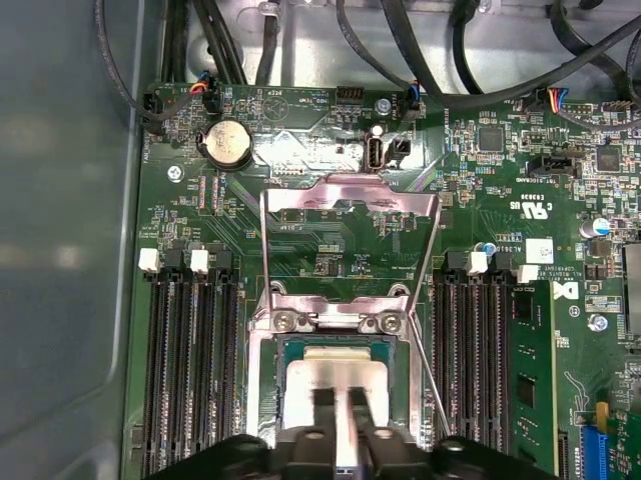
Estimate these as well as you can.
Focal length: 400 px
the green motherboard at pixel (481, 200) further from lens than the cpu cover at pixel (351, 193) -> yes
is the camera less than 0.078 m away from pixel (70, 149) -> no
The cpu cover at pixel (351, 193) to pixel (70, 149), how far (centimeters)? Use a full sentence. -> The real-world distance between the cpu cover at pixel (351, 193) and pixel (70, 149) is approximately 9.5 cm.
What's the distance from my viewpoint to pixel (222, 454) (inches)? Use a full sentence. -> From the lens, pixel (222, 454) is about 3.7 in away.
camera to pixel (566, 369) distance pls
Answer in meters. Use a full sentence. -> The distance from the camera to pixel (566, 369) is 0.179 m.
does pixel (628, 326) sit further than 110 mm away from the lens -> yes
